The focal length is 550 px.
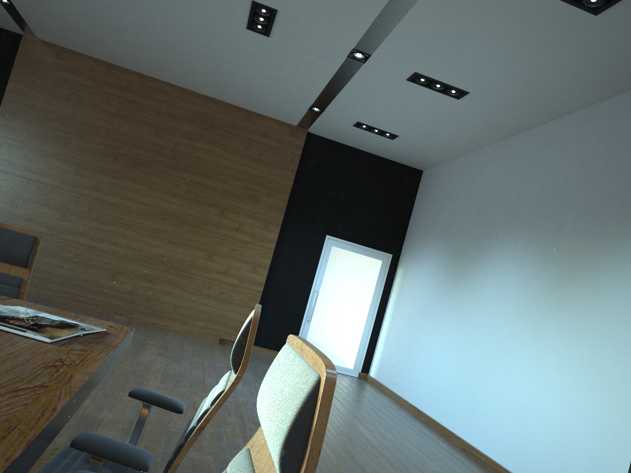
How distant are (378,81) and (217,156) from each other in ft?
10.8

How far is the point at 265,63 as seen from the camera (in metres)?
6.61

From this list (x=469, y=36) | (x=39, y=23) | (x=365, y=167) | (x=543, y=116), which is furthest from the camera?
(x=365, y=167)

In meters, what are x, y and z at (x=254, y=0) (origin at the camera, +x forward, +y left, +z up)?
(5.18, 0.58, 2.48)

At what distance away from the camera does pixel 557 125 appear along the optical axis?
5858 mm

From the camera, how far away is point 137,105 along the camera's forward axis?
8.35 meters

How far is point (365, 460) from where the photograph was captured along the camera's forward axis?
4443 millimetres

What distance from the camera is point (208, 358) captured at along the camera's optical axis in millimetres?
7088

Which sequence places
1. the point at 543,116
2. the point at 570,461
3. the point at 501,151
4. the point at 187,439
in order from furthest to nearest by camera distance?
the point at 501,151, the point at 543,116, the point at 570,461, the point at 187,439

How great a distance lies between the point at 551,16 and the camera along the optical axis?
416cm

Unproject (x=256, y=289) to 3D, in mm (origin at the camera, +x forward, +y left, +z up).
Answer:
(8743, 943, -450)

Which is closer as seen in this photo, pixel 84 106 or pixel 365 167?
pixel 84 106

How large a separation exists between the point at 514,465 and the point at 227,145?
241 inches

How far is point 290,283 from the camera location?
8960 mm

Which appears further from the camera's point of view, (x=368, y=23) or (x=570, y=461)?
(x=368, y=23)

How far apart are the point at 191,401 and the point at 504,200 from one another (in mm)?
4233

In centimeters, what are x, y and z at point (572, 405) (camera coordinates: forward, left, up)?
(451, -213, -119)

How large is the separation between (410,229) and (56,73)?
6.00 m

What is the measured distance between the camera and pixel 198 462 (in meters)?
3.39

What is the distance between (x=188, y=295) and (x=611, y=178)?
6.03m

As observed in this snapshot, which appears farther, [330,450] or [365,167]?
[365,167]

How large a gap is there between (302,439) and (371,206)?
855 cm

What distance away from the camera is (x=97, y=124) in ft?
27.0
